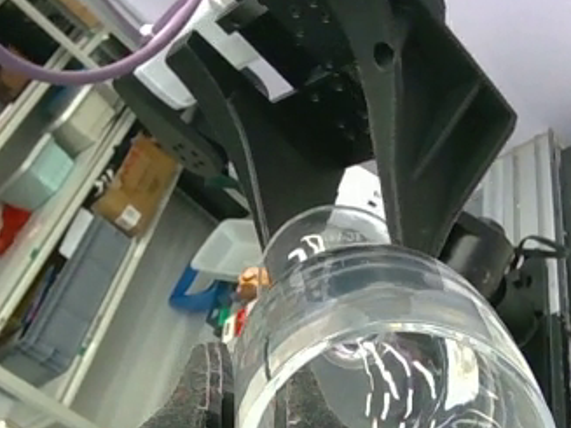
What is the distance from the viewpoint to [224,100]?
0.958 feet

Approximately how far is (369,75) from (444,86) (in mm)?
34

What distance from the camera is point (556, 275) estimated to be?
683mm

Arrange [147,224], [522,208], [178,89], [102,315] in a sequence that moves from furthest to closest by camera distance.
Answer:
1. [147,224]
2. [102,315]
3. [522,208]
4. [178,89]

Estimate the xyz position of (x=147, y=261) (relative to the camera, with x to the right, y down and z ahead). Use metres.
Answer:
(-0.600, 0.208, 2.977)

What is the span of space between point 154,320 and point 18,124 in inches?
37.37

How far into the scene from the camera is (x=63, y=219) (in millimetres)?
2410

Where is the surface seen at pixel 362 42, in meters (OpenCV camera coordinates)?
(0.026, -0.057, 0.237)

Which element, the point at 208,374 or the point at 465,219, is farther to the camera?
the point at 465,219

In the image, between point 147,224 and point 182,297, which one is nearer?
point 147,224

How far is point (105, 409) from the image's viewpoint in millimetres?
2504

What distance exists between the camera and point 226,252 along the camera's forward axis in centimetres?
278.6

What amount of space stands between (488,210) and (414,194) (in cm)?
63.0

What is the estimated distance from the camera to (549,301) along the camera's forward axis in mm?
664

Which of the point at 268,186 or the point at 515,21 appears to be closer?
the point at 268,186

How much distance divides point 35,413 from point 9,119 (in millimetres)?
1036

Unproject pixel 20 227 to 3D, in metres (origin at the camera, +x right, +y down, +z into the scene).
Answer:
(-1.021, 0.056, 2.636)

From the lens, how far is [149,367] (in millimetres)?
2747

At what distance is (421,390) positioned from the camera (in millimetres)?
152

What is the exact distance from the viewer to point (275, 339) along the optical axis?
0.13m

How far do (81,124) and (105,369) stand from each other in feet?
3.12

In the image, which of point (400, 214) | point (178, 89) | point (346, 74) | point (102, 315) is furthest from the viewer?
point (102, 315)

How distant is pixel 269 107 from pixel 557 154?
0.61 metres
